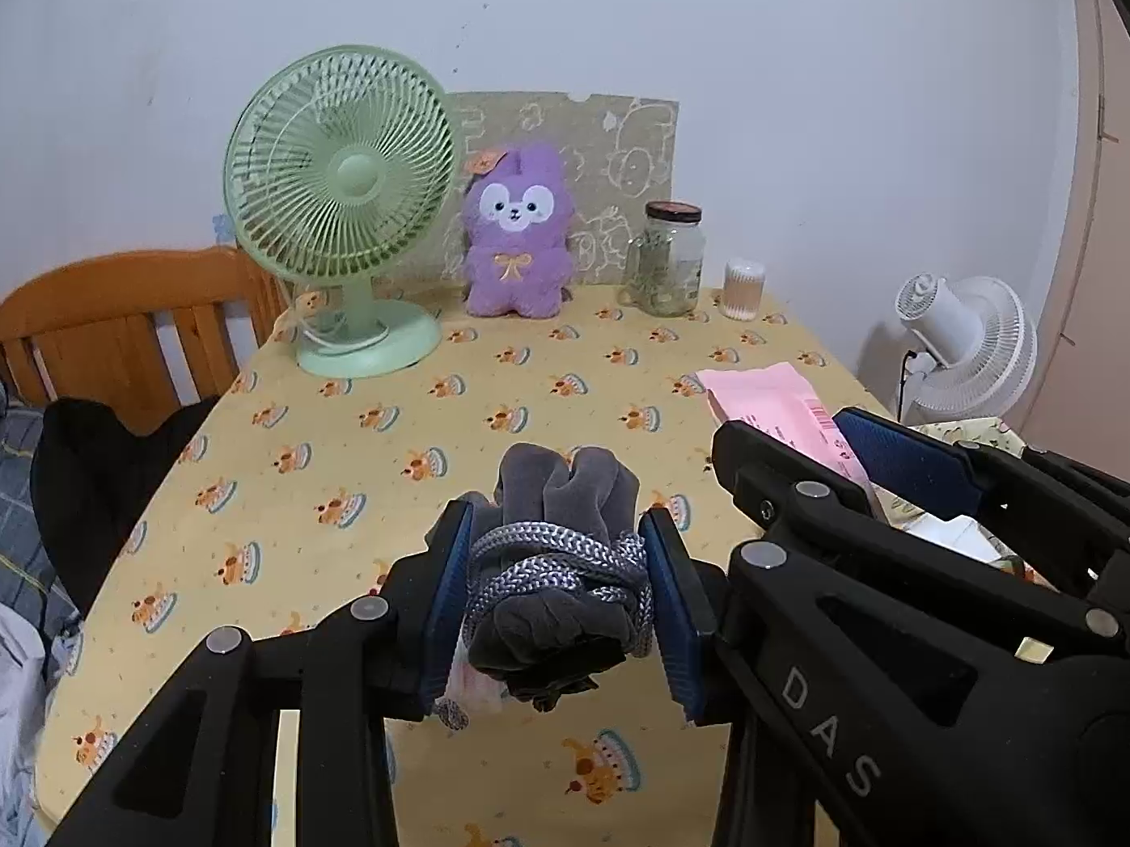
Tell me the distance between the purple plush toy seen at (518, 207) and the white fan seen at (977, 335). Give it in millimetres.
The Euclidean distance from the purple plush toy seen at (518, 207) to the white fan seen at (977, 335) measures 751 mm.
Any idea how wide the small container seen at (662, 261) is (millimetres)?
Width-wise, the small container seen at (662, 261) comes in at 96 mm.
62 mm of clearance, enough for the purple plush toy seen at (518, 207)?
no
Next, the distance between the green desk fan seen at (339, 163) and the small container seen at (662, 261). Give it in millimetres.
From the green desk fan seen at (339, 163) to the small container seen at (662, 261) it is 400 mm.
